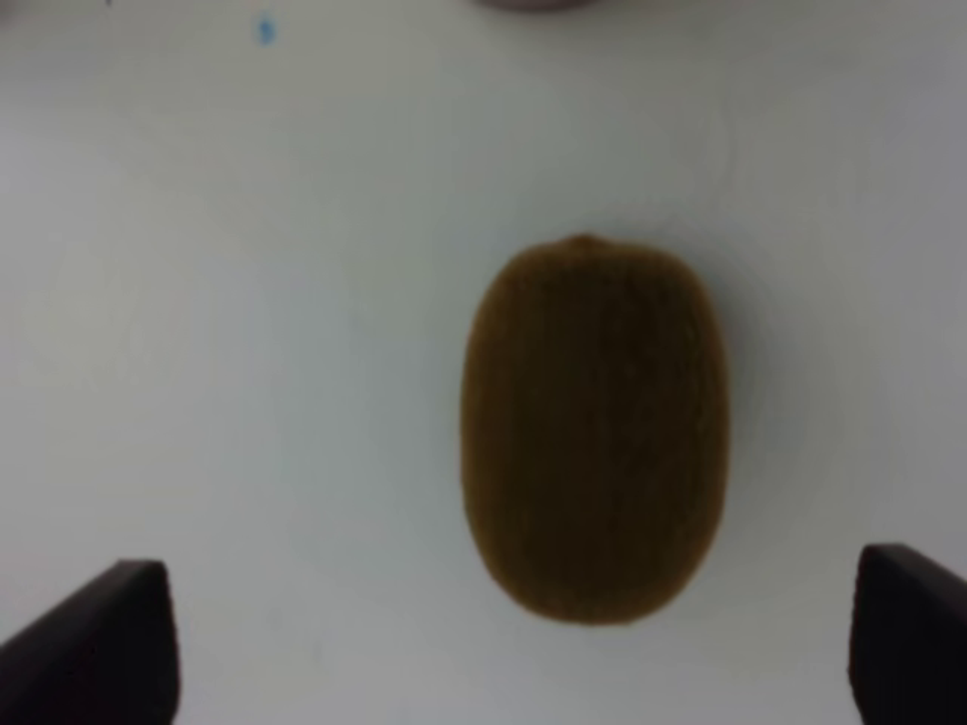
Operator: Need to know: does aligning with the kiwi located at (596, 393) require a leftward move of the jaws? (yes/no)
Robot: no
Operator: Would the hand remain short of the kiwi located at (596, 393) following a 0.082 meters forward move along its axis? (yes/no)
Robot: no
